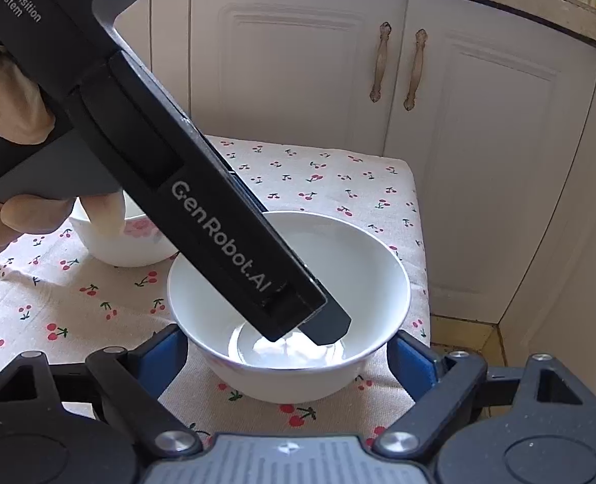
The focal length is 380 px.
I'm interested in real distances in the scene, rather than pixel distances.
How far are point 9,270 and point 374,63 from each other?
23.10 inches

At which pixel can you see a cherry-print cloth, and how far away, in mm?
(46, 302), 206 mm

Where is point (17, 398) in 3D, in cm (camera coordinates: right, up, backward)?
(-6.6, -3.7, -6.6)

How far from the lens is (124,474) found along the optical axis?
45 millimetres

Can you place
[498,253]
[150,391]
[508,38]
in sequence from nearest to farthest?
[150,391] → [508,38] → [498,253]

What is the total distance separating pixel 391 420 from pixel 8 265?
0.914 feet

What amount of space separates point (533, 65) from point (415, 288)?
524 millimetres

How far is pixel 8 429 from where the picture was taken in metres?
0.047

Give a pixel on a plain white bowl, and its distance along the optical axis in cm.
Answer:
(352, 268), 17.9 cm

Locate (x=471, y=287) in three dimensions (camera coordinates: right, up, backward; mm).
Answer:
(388, -100, -781)

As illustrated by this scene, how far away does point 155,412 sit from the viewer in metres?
0.064

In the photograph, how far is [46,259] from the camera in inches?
9.41

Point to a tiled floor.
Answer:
(464, 332)

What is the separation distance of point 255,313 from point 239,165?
30.9 centimetres

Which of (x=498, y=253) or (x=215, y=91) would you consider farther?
(x=498, y=253)

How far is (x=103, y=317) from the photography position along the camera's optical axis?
20.2cm

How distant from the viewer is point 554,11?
40.3 cm

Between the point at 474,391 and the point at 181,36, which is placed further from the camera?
the point at 181,36

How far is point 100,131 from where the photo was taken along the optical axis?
0.074 metres

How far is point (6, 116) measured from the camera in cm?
8.0
